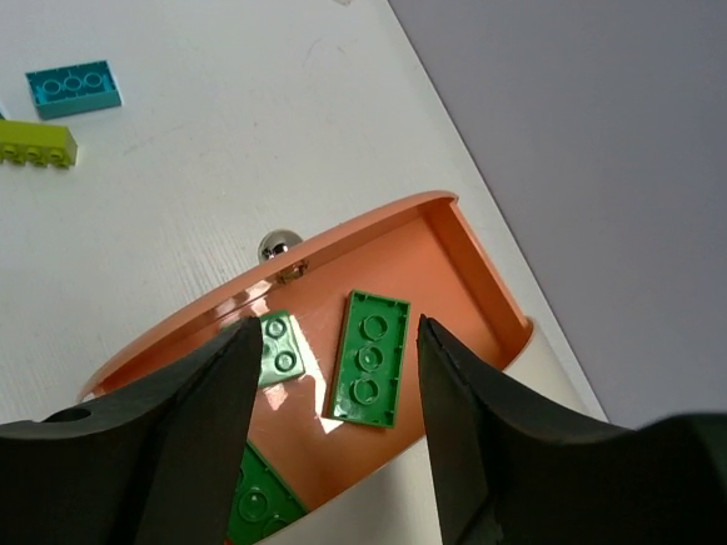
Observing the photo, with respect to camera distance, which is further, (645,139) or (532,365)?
(645,139)

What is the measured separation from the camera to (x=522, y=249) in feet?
1.68

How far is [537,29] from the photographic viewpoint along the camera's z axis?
0.40 m

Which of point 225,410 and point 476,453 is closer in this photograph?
point 476,453

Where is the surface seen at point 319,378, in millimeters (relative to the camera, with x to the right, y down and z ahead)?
(-21, 50, 233)

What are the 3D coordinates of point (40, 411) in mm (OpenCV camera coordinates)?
(-240, 104, 357)

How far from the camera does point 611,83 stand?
36.1 cm

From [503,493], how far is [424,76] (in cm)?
53.0

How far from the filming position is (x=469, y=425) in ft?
0.27

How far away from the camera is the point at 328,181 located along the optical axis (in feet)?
1.54

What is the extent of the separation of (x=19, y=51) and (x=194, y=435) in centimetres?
48.0

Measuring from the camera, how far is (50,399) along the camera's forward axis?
1.185ft

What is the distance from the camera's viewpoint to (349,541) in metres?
0.16

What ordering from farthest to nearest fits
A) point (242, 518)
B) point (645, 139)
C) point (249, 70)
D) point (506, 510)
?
1. point (249, 70)
2. point (645, 139)
3. point (242, 518)
4. point (506, 510)

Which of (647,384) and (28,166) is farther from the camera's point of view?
(647,384)

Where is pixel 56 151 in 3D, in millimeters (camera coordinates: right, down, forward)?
(-243, -96, 382)

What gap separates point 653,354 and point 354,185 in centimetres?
30.6

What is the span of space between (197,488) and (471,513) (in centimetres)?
5.1

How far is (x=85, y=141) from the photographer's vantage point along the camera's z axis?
1.366 feet

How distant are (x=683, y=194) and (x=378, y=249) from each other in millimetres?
240

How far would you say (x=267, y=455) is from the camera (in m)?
0.22

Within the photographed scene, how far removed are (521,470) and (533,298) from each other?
18.46 inches

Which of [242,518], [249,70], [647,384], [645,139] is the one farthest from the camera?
[249,70]
